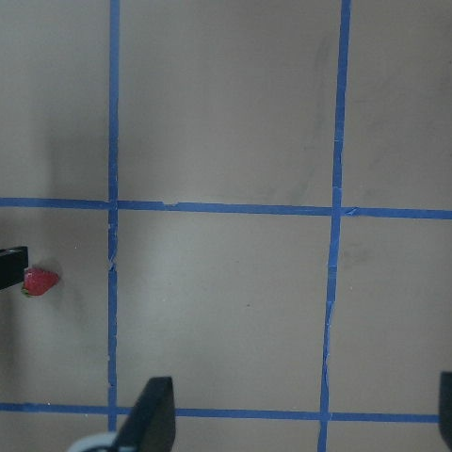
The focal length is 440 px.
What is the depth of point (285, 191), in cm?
47.7
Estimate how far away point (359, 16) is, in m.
0.459
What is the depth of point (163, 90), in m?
0.465
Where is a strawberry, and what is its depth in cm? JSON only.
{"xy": [40, 280], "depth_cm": 46.3}
